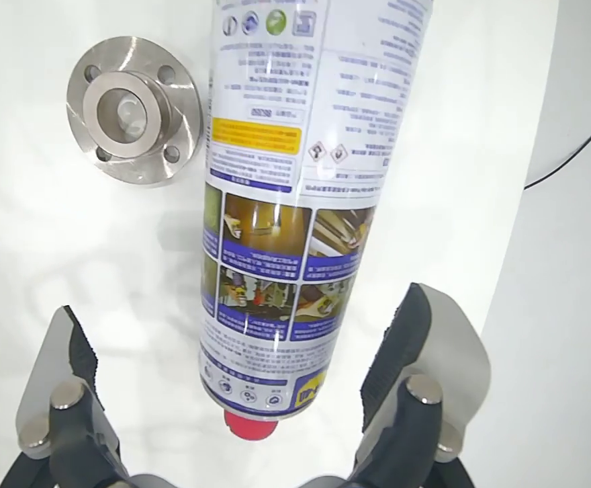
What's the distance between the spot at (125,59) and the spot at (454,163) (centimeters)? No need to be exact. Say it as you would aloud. fifteen centimetres
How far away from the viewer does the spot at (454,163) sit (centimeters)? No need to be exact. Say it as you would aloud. seventeen centimetres
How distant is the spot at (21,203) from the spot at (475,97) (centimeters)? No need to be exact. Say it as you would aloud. twenty-two centimetres
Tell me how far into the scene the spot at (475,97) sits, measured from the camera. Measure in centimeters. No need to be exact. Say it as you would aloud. fifteen centimetres
